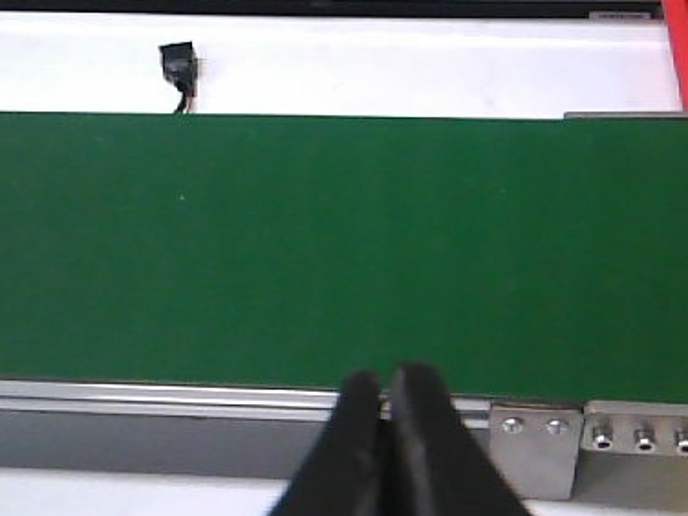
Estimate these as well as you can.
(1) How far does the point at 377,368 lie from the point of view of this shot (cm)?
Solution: 33.6 centimeters
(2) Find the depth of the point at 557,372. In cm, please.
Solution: 32.7 centimeters
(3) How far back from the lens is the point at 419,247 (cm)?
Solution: 36.9 centimeters
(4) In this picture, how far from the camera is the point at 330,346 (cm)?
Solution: 34.3 centimeters
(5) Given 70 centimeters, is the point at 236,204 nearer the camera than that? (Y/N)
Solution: Y
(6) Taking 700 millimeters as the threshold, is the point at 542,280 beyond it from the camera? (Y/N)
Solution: N
